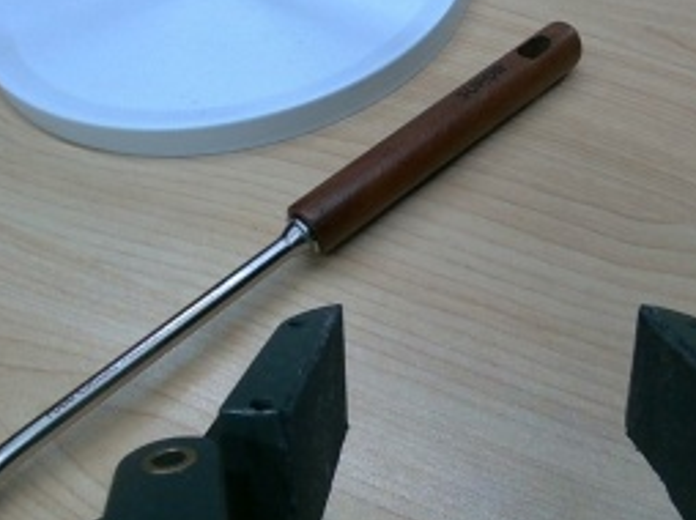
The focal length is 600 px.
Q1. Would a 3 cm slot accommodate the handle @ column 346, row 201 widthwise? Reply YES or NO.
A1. YES.

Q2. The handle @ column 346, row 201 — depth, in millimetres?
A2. 176 mm.

